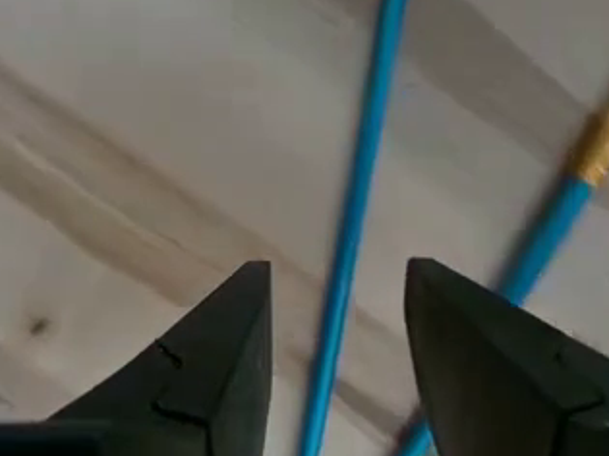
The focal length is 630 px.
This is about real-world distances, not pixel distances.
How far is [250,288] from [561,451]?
0.154ft

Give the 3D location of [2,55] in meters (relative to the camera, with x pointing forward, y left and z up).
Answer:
(0.135, 0.067, 0.038)

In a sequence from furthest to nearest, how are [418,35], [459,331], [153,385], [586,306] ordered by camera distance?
[586,306] → [418,35] → [459,331] → [153,385]

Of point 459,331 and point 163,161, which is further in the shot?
point 163,161

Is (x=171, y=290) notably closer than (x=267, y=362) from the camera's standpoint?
No

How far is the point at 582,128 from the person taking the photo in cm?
15.2

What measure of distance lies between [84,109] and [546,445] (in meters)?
0.115

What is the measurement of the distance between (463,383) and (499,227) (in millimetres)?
75

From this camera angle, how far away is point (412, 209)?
0.501 feet

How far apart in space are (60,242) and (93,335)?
0.079ft

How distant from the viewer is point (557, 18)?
14.5cm

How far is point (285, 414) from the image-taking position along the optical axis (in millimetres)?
163

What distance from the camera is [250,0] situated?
13.7 cm

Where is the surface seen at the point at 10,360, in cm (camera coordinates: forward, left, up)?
(15.3, 7.1, -3.2)

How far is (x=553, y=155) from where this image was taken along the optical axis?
0.153 m

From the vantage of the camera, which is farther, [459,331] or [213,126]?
[213,126]

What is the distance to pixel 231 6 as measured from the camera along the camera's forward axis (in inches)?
5.41

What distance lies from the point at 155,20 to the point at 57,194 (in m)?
0.046

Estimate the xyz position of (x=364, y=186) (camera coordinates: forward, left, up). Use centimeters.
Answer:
(15.0, -1.4, 1.0)

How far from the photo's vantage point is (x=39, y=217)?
0.475ft

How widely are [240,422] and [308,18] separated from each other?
9.5 cm

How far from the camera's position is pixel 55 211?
14.5 cm

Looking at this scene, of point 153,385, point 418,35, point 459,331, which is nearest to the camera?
point 153,385
